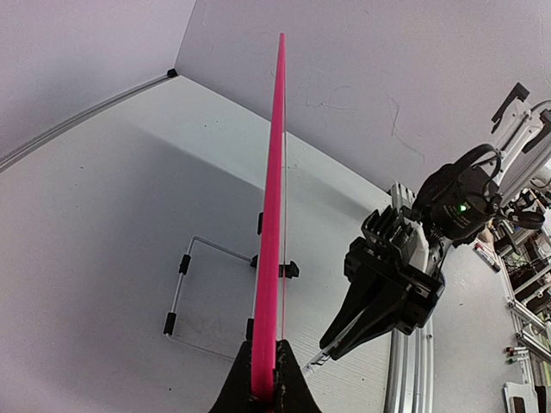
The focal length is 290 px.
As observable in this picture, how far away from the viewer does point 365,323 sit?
0.735 ft

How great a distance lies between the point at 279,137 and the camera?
0.141 metres

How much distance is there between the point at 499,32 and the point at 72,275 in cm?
98.7

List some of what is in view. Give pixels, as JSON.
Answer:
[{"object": "wire stand", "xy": [184, 264]}]

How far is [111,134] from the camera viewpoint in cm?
51.1

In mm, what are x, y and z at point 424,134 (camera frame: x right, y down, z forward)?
(427, -181, 708)

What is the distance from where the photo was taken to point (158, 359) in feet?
0.959

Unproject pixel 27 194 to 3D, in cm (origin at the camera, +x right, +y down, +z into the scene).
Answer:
(-37.2, -1.0, 34.9)

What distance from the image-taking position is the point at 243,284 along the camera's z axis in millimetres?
412

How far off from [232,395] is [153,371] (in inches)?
11.45

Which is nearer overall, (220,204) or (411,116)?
(220,204)

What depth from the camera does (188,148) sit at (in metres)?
0.571

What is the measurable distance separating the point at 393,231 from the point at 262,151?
1.648 ft

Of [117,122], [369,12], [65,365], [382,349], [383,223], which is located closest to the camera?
[383,223]

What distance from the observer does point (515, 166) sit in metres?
0.640

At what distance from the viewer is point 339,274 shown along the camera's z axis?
498 mm

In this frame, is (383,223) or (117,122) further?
(117,122)

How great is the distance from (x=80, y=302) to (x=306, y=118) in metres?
0.707
